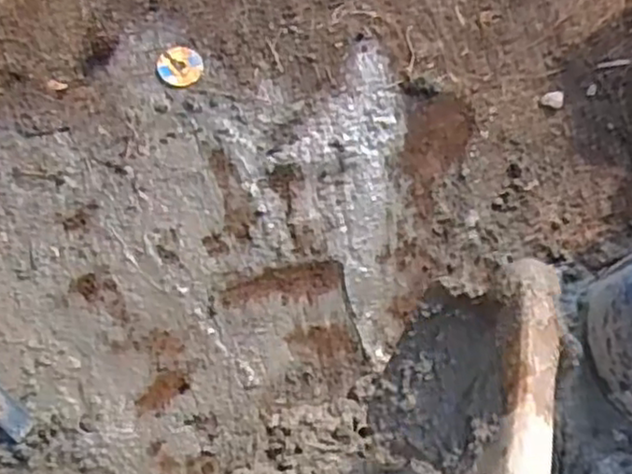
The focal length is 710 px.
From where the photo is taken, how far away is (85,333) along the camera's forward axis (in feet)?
2.84

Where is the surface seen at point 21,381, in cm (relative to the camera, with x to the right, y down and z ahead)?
(-34.8, 17.1, 82.7)

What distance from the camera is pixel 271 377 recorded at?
88.1cm

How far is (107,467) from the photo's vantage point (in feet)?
2.68

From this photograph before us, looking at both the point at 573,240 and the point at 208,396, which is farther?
the point at 573,240

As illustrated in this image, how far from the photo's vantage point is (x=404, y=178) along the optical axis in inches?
38.60

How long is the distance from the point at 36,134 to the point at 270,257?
1.145ft

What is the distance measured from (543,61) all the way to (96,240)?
0.68 meters

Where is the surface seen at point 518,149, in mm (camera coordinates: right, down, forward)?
(283, -122, 1009)

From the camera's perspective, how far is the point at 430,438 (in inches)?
30.29

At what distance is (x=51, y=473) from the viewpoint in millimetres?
805

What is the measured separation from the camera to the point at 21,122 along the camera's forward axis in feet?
3.04

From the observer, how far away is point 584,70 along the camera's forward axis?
3.448ft

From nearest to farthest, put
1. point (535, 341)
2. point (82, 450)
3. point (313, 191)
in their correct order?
point (535, 341) → point (82, 450) → point (313, 191)

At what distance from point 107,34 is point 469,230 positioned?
0.56 m

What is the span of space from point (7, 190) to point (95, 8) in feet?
0.93

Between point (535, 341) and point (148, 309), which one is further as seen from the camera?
point (148, 309)

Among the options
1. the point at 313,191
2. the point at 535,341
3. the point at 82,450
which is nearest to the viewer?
the point at 535,341

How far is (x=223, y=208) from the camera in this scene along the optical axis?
0.94m

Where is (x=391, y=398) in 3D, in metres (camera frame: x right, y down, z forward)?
(0.080, 0.172, 0.761)

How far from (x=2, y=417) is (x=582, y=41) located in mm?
935

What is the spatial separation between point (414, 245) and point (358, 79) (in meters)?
0.25

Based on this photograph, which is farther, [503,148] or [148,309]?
[503,148]
